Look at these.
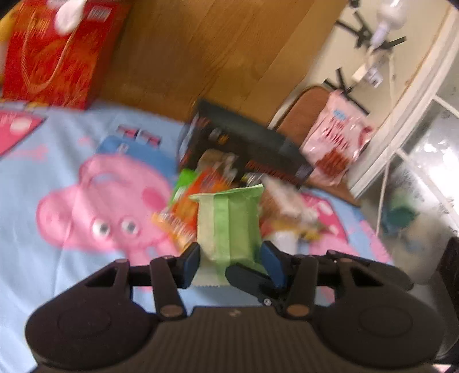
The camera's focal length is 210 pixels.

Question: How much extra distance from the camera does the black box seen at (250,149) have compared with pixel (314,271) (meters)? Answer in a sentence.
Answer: The camera's distance to the black box seen at (250,149) is greater than its distance to pixel (314,271) by 0.182 m.

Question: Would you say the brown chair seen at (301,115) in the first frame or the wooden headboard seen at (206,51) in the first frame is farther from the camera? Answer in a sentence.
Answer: Out of the brown chair seen at (301,115) in the first frame and the wooden headboard seen at (206,51) in the first frame, the one further from the camera is the brown chair.

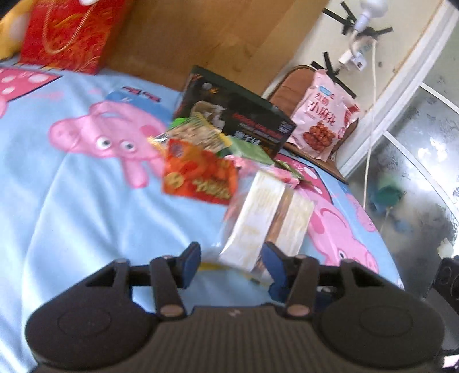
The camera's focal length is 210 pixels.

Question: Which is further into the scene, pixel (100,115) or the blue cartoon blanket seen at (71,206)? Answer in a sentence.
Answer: Given pixel (100,115) and the blue cartoon blanket seen at (71,206), the farther one from the lens is pixel (100,115).

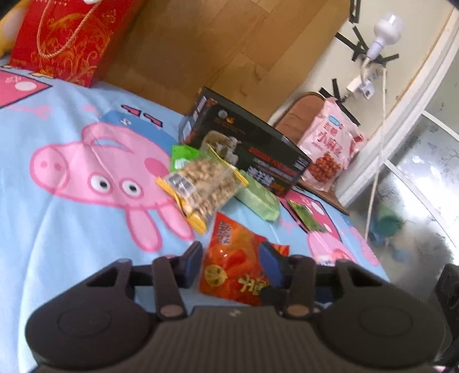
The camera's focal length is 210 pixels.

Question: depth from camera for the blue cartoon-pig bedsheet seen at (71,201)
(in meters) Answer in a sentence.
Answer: Relative to the camera, the blue cartoon-pig bedsheet seen at (71,201) sits at a depth of 0.116 m.

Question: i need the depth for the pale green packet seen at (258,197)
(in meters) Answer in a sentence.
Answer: The pale green packet seen at (258,197) lies at roughly 0.247 m from the camera.

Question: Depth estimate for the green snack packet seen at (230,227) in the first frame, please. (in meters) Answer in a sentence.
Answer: From the look of it, the green snack packet seen at (230,227) in the first frame is 0.161 m from the camera.

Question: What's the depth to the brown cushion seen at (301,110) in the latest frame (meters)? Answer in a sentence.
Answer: From the lens, the brown cushion seen at (301,110) in the latest frame is about 0.499 m away.

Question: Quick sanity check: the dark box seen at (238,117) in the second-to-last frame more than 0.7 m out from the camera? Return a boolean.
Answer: False

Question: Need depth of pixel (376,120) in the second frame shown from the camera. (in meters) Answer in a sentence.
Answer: Pixel (376,120) in the second frame shown lies at roughly 0.611 m from the camera.

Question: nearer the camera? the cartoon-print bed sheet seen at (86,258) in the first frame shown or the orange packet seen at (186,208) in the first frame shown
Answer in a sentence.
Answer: Comparing the cartoon-print bed sheet seen at (86,258) in the first frame shown and the orange packet seen at (186,208) in the first frame shown, the smaller distance from the camera belongs to the cartoon-print bed sheet.

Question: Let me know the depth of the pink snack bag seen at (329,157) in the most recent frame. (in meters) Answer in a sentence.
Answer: The z-distance from the camera to the pink snack bag seen at (329,157) in the most recent frame is 0.500 m.

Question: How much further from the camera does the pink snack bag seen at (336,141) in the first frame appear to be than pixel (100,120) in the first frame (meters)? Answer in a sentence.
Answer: With pixel (100,120) in the first frame set to zero depth, the pink snack bag seen at (336,141) in the first frame sits at 0.189 m.

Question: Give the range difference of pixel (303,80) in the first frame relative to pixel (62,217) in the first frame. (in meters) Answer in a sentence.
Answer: Relative to the camera, pixel (303,80) in the first frame is deeper than pixel (62,217) in the first frame by 0.294 m.

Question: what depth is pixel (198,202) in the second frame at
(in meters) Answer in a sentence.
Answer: Pixel (198,202) in the second frame lies at roughly 0.203 m from the camera.

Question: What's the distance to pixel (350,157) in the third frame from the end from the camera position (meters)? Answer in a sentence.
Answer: The camera depth at pixel (350,157) in the third frame from the end is 0.496 m.

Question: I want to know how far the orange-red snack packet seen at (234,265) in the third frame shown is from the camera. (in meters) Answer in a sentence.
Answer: The distance between the lens and the orange-red snack packet seen at (234,265) in the third frame shown is 0.143 m.

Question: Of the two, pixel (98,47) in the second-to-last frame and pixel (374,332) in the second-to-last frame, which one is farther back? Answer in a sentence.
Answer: Ranking pixel (98,47) in the second-to-last frame and pixel (374,332) in the second-to-last frame by depth, the farther comes out as pixel (98,47) in the second-to-last frame.

